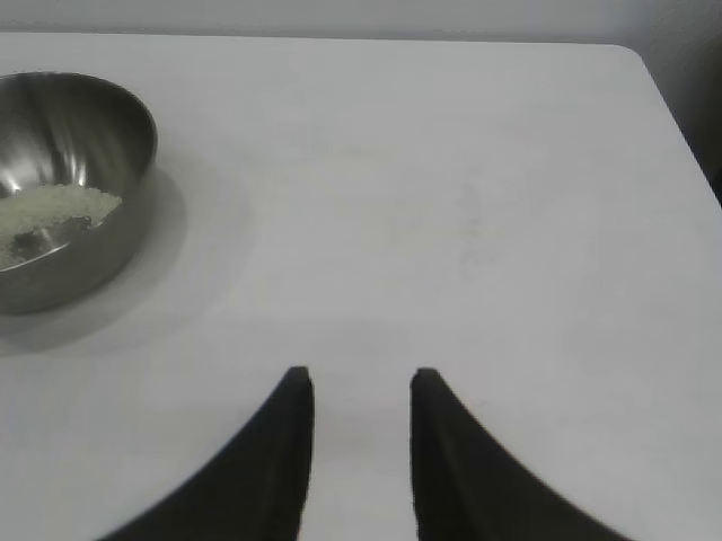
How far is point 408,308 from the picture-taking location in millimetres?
377

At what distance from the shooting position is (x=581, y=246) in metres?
0.41

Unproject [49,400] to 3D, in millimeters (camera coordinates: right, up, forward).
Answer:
(-184, -83, 340)

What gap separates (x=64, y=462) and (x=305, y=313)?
156 mm

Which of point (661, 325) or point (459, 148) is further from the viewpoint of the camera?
point (459, 148)

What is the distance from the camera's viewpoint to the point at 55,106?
419mm

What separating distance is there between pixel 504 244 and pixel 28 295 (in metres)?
0.30

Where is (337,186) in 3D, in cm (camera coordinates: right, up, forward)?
(-2.1, 5.5, 44.5)

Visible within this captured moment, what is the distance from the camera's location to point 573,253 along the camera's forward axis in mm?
405

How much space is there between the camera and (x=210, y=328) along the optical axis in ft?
1.21

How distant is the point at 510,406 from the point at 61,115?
1.206ft

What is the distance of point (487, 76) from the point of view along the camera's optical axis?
538 mm

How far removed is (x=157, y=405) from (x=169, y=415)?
10 mm

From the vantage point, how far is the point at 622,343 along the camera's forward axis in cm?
36.4

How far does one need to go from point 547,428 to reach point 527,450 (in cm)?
1.8

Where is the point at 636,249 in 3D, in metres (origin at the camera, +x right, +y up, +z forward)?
(0.190, 0.006, 0.408)

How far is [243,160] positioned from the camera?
1.524ft

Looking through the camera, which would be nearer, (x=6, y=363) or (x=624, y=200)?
(x=6, y=363)

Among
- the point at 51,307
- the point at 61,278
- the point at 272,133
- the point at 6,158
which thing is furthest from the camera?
the point at 272,133

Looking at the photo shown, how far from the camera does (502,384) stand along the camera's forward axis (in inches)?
13.58

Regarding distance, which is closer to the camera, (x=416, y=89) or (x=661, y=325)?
(x=661, y=325)

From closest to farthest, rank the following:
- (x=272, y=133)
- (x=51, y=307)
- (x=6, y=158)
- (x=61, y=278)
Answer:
(x=61, y=278) < (x=51, y=307) < (x=6, y=158) < (x=272, y=133)

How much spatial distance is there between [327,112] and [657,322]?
306mm
